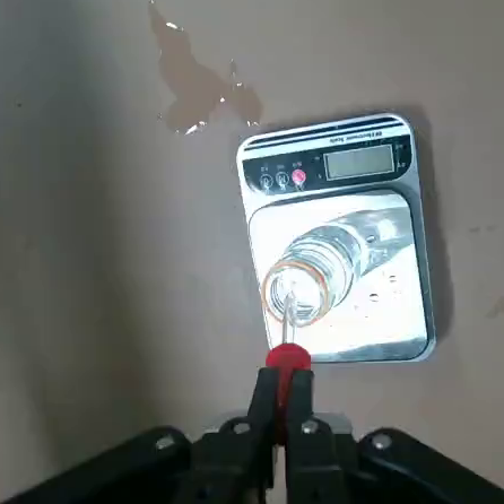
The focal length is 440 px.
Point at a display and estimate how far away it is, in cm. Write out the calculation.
Position in the image: (358, 164)
Edge pixels: (327, 167), (392, 158)
Span in the image = √((392 − 327)² + (167 − 158)²) = 66 px
Real span ≈ 5.2 cm
Distance = focal length × real span ÷ span in the image = 440 × 5.2 ÷ 66 = 34.7 cm
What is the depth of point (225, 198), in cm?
40.5
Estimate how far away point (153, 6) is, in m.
0.386
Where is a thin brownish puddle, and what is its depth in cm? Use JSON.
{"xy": [199, 83], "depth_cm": 38.9}
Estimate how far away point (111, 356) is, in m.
0.480
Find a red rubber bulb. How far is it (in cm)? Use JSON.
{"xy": [289, 357], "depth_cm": 16.1}
